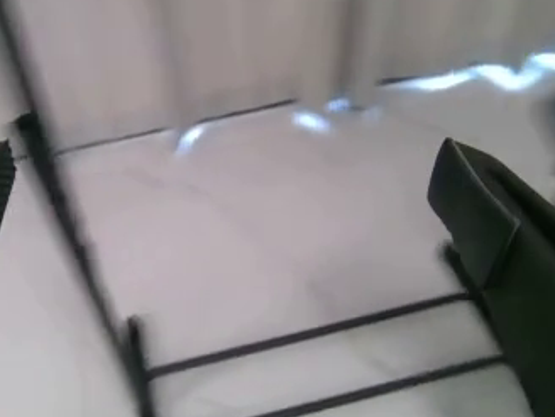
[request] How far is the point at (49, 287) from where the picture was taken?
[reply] Estimated at 1.225m.
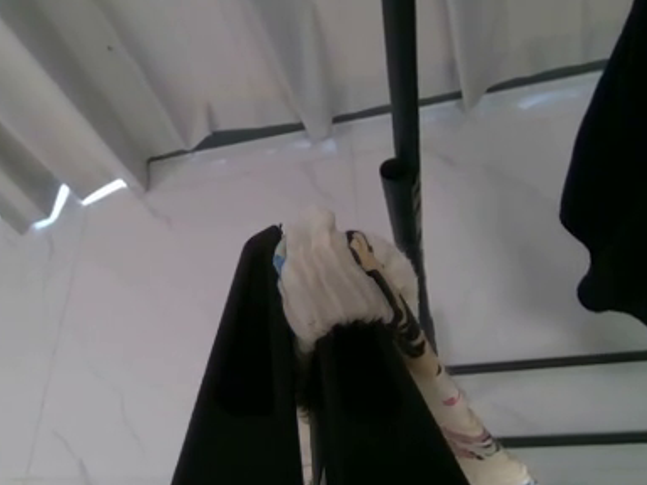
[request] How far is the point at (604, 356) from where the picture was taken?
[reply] Estimated at 1.090m.
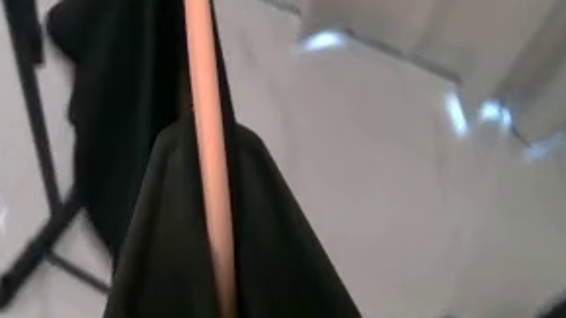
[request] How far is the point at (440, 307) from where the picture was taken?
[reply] Estimated at 1.265m.
